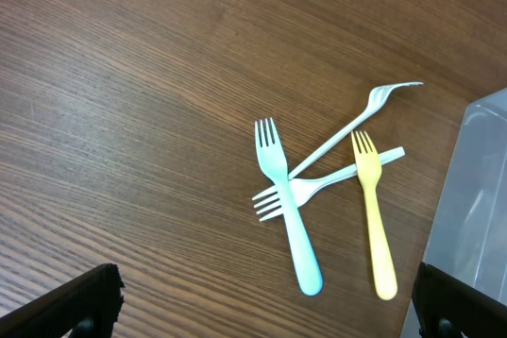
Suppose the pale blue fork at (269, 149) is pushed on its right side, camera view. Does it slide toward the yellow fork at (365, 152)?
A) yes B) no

B

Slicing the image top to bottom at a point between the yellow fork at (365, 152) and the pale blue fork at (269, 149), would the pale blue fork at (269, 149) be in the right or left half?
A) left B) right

A

